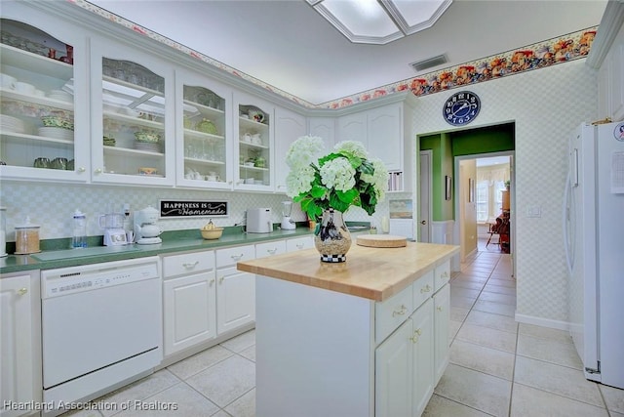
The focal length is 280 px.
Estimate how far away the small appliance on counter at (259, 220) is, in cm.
325.6
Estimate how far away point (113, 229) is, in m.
2.293
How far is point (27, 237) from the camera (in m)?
1.876
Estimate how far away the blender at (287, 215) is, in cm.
365.3
